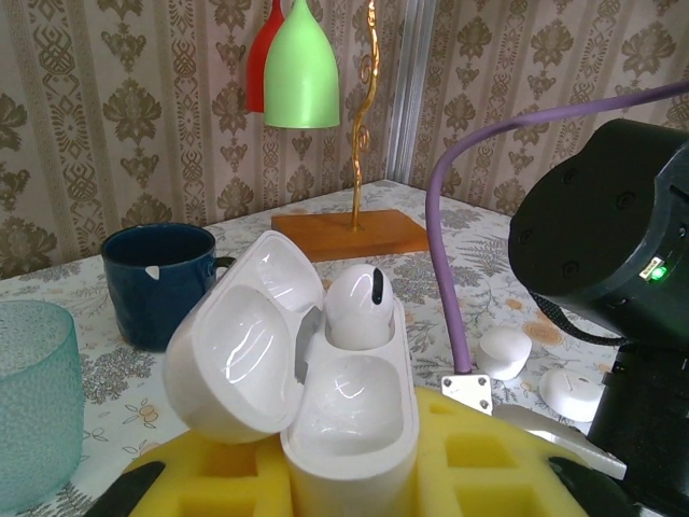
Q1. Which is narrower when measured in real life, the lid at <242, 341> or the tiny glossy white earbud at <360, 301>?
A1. The tiny glossy white earbud

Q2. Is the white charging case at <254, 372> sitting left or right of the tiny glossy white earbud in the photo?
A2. Left

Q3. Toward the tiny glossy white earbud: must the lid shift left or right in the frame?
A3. Right

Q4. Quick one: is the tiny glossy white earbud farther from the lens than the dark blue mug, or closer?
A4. Closer

